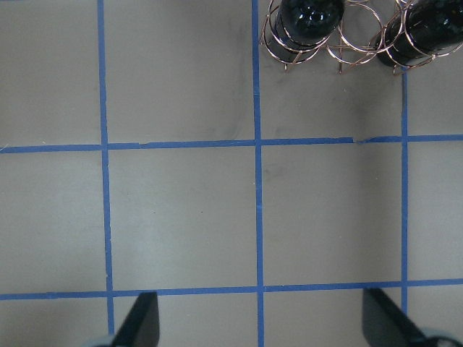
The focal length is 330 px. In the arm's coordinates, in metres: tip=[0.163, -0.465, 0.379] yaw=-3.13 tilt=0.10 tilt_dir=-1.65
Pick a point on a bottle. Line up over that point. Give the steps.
Bottle: pixel (432, 21)
Spot straight below the gripper: (239, 211)
Gap right in the picture ≈ 0.221 m
Gap up in the picture ≈ 0.231 m
Picture right, in the arm's axes = (cos(yaw), sin(yaw)) = (cos(-3.13), sin(-3.13)) = (-1.000, -0.012)
Picture up, in the arm's axes = (-sin(yaw), cos(yaw)) = (0.012, -1.000)
Move = gap right * picture right + gap up * picture up = 0.221 * (-1.000, -0.012) + 0.231 * (0.012, -1.000) = (-0.218, -0.234) m
Target = tip + move = (0.163, -0.465) + (-0.218, -0.234) = (-0.055, -0.699) m
Distance to move = sqrt((-0.218)^2 + (-0.234)^2) = 0.320 m
Already lined up (within 0.02 m)? 0.320 >= 0.02, so no
